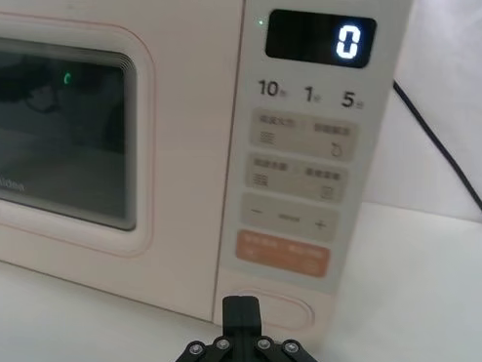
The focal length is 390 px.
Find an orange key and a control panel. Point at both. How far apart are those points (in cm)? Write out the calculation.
Orange key: at (286, 254), depth ≈ 26.1 cm
Control panel: at (296, 310), depth ≈ 27.8 cm
Gap in the image plane ≈ 4.6 cm
Depth gap = 27.8 − 26.1 = 1.7 cm
Total distance = √(gap in the image plane² + depth gap²) = √(4.6² + 1.7²) = 4.9 cm
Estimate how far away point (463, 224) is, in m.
0.484
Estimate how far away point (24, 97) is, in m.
0.269
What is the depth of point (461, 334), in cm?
32.1
